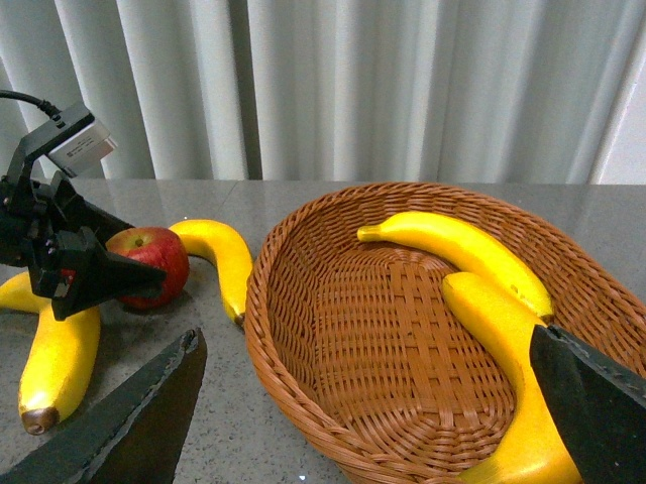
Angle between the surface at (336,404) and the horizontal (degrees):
3 degrees
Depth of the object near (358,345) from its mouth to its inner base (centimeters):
5.6 cm
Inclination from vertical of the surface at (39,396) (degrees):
74 degrees
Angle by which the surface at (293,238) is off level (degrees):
75 degrees
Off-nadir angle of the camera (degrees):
61 degrees
